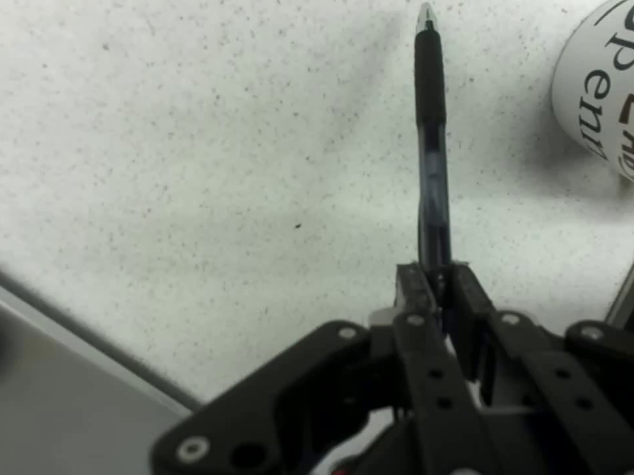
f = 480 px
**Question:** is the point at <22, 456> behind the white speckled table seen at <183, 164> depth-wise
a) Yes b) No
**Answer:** a

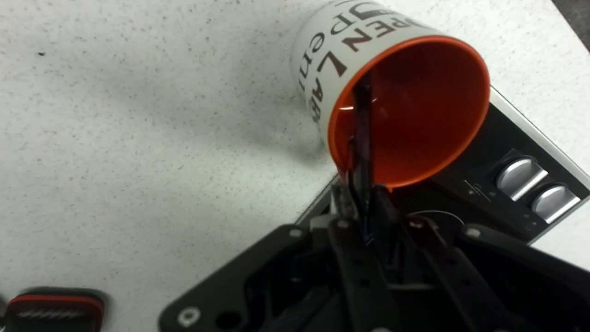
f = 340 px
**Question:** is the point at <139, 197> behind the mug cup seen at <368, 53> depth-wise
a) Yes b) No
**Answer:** a

